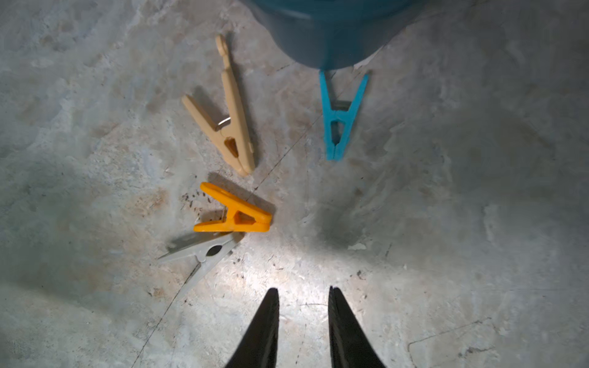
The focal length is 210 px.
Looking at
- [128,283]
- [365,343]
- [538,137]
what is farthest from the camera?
[128,283]

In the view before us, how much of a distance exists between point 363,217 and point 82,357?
224mm

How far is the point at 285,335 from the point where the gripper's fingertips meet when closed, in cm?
6.5

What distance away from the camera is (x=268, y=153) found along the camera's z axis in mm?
134

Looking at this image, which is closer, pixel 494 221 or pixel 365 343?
pixel 365 343

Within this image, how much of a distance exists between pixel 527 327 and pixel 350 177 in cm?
14.0

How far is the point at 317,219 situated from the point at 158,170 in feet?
0.364

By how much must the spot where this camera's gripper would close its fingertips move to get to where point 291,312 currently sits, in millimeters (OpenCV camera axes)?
(-5, 31, 43)

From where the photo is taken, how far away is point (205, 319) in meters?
0.143

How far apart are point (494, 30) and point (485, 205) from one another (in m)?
0.096

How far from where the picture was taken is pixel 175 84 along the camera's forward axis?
13.5 cm

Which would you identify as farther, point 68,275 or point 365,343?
point 68,275

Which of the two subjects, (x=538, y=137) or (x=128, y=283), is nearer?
(x=538, y=137)

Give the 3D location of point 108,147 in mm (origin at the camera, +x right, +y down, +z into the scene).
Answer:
(-128, -22, 141)

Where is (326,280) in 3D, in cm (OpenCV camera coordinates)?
(1.9, 6.0, 13.6)

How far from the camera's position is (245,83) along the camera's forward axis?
0.433ft

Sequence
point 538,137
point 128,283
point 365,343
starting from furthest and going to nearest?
1. point 128,283
2. point 538,137
3. point 365,343

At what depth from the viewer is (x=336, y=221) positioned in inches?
5.24

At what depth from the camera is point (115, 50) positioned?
0.137m

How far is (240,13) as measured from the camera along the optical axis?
0.130 m

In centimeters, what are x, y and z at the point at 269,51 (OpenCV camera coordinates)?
(-1.7, -7.6, 13.0)

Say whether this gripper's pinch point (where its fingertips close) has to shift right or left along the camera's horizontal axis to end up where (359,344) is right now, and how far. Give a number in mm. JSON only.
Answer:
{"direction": "right", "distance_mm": 18}

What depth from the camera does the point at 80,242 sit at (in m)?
0.146

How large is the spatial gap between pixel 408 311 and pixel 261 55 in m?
0.179

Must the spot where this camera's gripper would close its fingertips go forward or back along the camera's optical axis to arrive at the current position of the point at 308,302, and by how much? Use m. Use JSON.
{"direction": "forward", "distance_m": 0.042}

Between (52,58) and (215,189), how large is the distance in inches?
5.57

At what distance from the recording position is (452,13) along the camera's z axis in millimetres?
121
